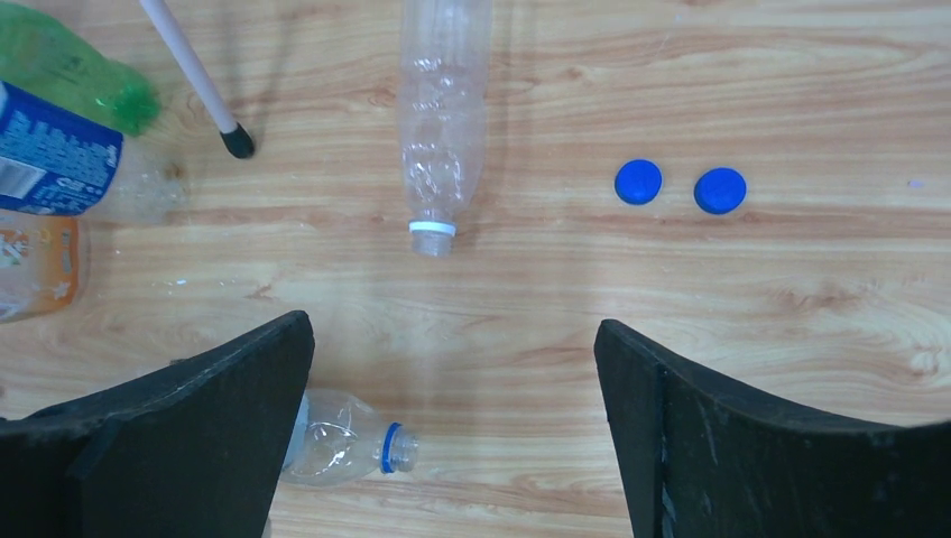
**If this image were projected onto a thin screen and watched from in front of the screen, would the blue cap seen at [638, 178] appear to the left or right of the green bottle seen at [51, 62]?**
Right.

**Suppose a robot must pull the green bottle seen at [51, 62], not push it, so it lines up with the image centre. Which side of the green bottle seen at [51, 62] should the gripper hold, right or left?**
Right.

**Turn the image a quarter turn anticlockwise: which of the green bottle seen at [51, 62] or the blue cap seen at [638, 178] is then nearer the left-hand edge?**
The green bottle.

